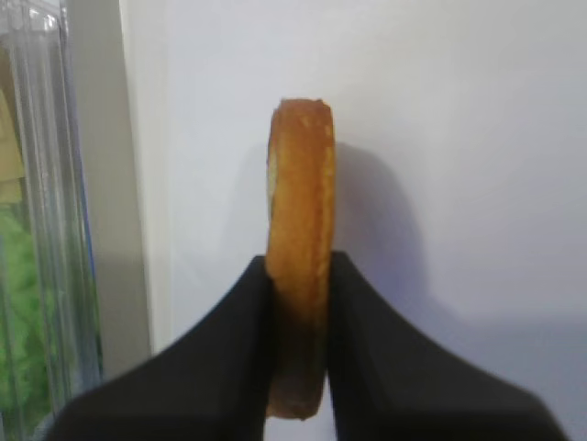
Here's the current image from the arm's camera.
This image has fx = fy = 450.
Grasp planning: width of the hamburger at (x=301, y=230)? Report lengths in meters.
0.015 meters
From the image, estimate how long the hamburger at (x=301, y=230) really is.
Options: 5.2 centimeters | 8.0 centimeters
8.0 centimeters
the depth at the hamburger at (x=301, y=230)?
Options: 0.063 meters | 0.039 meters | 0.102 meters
0.102 meters
